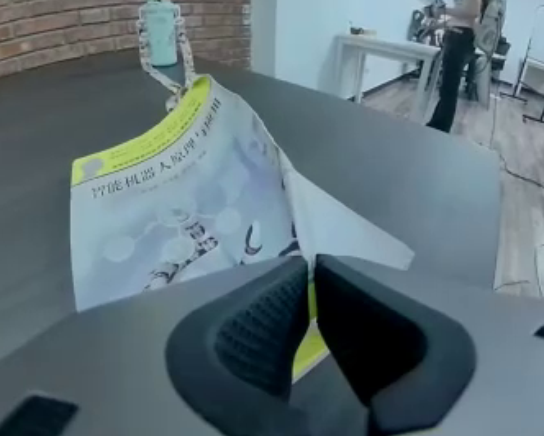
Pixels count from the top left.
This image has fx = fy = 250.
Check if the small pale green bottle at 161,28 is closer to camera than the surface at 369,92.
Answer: Yes.
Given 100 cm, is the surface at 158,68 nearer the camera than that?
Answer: Yes.
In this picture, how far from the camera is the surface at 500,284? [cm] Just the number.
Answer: 95.3
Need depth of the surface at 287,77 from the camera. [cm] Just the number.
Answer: 139.6
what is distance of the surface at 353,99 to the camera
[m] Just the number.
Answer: 2.579
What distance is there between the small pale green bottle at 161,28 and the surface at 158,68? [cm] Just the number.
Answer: 11.3
